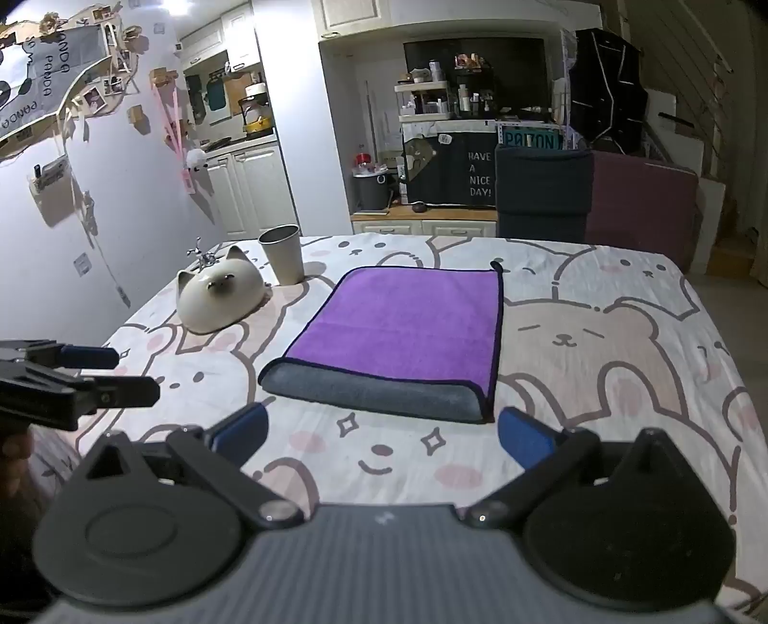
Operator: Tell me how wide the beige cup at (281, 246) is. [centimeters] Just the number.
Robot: 6.5
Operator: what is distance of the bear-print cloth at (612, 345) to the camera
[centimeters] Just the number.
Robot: 44.3
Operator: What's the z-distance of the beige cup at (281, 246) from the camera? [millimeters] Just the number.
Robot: 637
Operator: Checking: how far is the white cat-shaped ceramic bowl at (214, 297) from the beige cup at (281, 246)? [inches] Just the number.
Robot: 6.2
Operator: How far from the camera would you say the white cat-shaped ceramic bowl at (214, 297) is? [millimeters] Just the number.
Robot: 582
